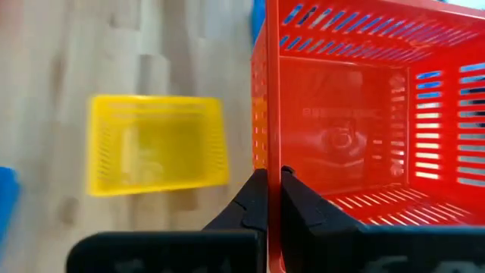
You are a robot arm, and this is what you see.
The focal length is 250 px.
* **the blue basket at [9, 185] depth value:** 9.7 inches.
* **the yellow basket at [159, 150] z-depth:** 13.3 inches.
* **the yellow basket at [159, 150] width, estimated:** 6.0 inches.
